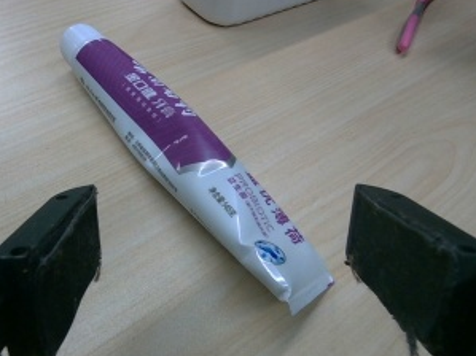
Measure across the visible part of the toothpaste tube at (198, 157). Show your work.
True size ≈ 3.3 cm
Edges: (167, 189), (218, 138)
Apparent size = √((218 - 167)² + (189 - 138)²) = 72 px
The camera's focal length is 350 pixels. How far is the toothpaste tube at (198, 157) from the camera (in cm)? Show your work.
Depth = focal length · true size / apparent size = 350 · 3.3 / 72 = 16.0 cm
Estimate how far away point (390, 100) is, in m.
0.23
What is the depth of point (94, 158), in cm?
18.2
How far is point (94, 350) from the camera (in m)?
0.13
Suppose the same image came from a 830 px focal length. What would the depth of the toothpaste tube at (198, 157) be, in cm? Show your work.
Depth = focal length · true size / apparent size = 830 · 3.3 / 72 = 38.0 cm
